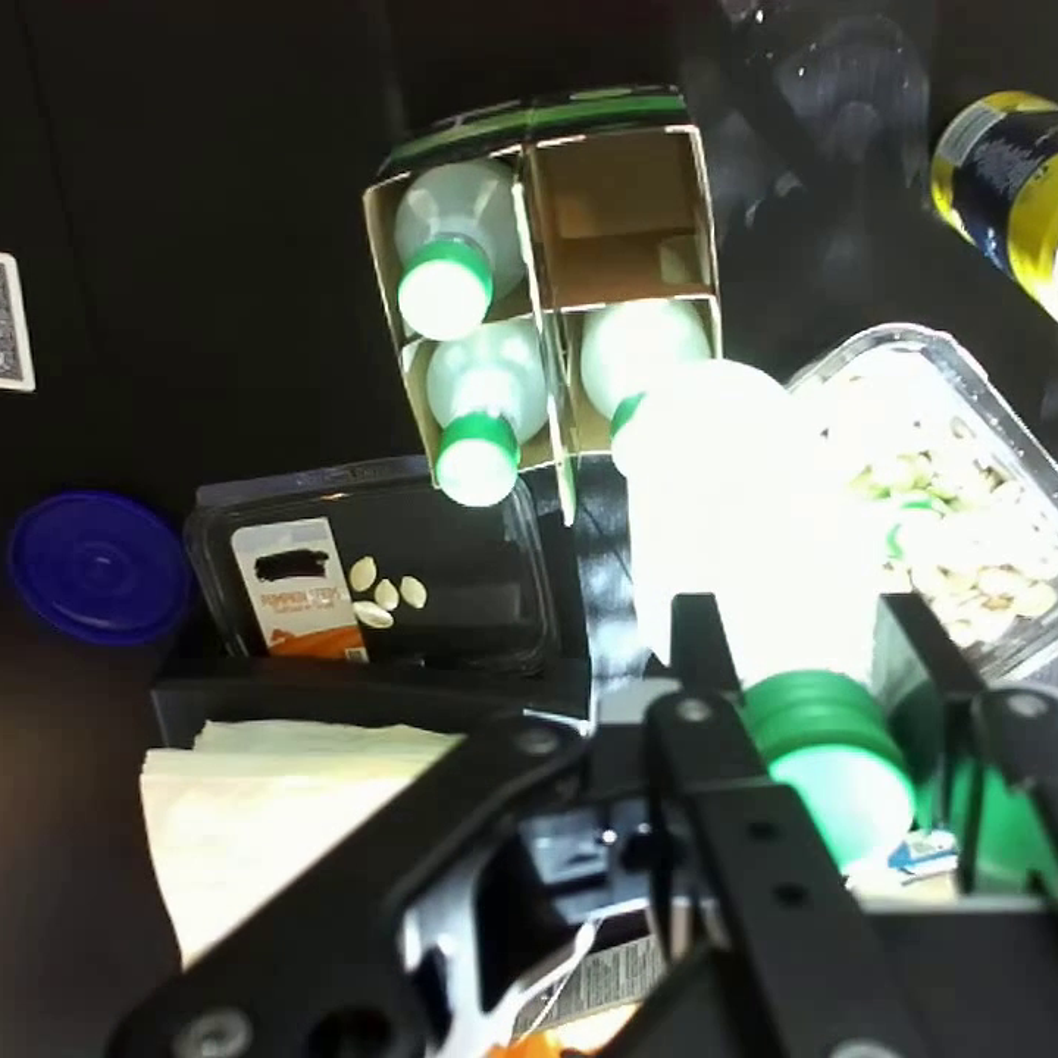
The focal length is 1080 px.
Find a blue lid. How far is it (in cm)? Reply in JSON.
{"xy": [100, 567], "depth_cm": 54.6}
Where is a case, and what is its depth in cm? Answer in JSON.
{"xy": [625, 184], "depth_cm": 36.2}
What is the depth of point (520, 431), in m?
0.37
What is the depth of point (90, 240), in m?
0.47
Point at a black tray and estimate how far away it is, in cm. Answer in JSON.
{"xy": [454, 575], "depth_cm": 54.4}
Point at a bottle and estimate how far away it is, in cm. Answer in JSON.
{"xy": [741, 515], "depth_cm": 19.5}
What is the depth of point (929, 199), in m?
0.45
